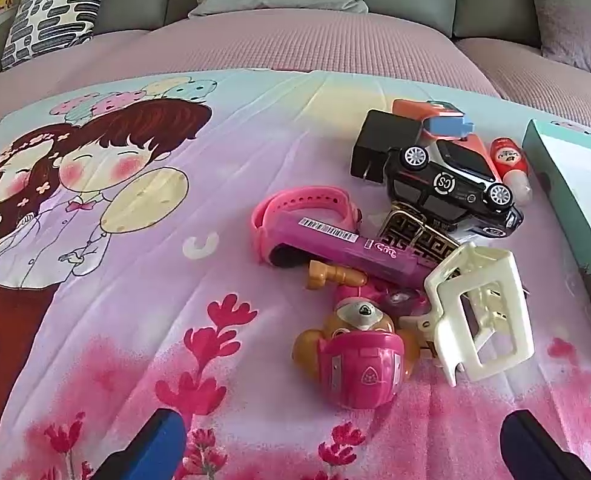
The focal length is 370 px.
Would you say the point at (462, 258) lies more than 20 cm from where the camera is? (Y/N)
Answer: N
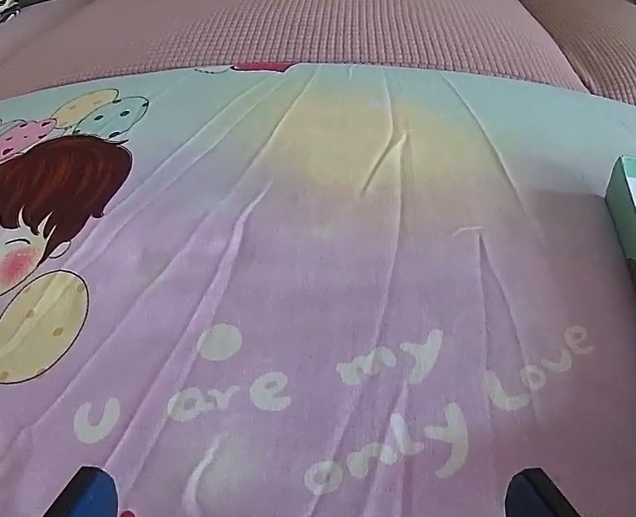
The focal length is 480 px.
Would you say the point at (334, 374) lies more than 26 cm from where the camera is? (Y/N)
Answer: N
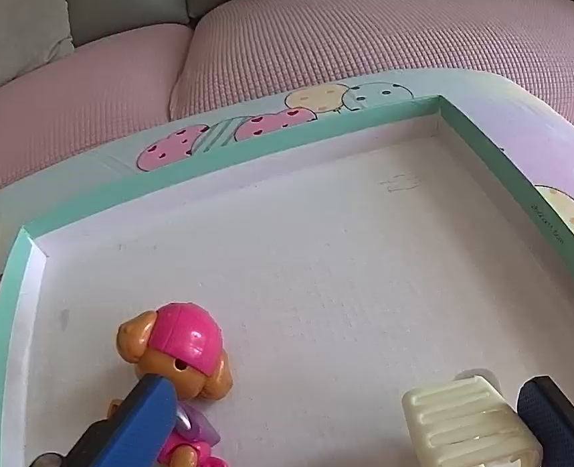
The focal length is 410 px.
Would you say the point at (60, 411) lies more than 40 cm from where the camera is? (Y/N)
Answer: N
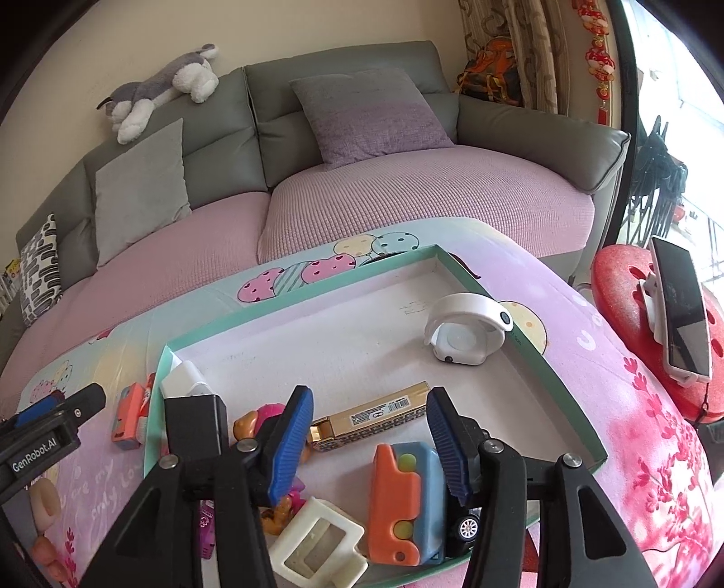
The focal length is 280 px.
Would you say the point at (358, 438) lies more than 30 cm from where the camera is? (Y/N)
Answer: N
